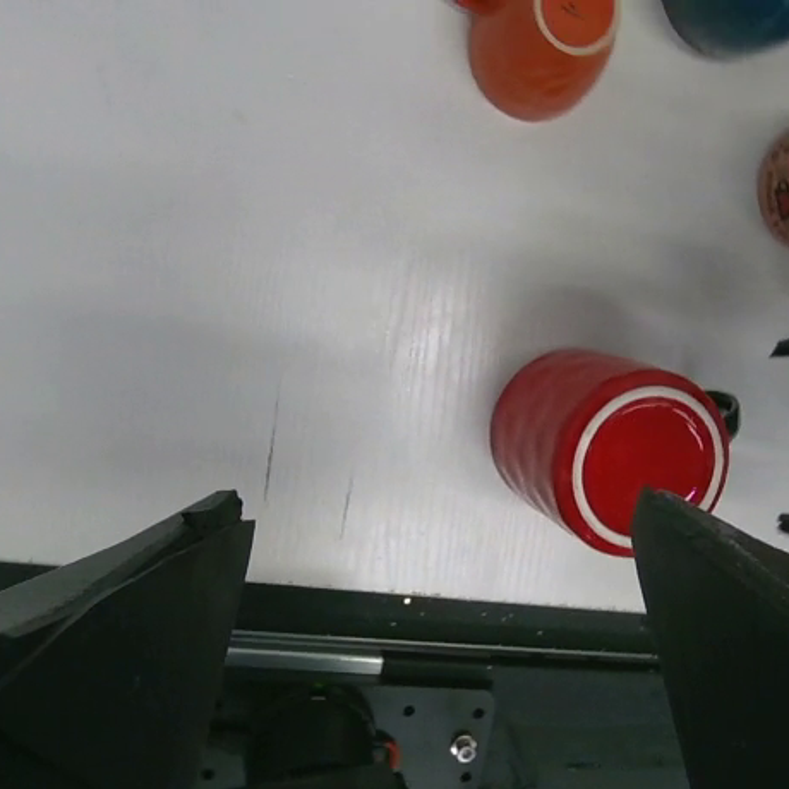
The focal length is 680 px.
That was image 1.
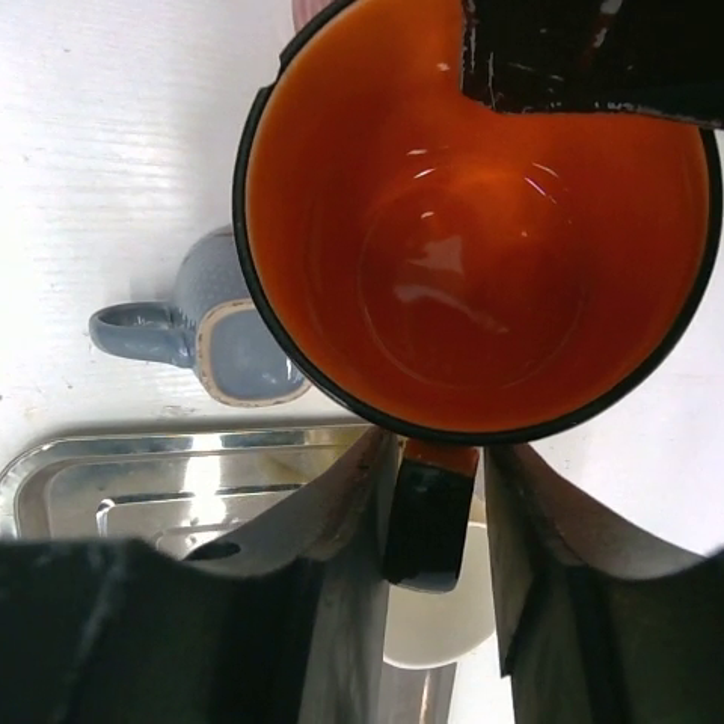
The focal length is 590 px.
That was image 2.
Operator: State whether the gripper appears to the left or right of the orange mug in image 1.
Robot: Left.
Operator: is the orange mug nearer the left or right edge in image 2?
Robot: Right.
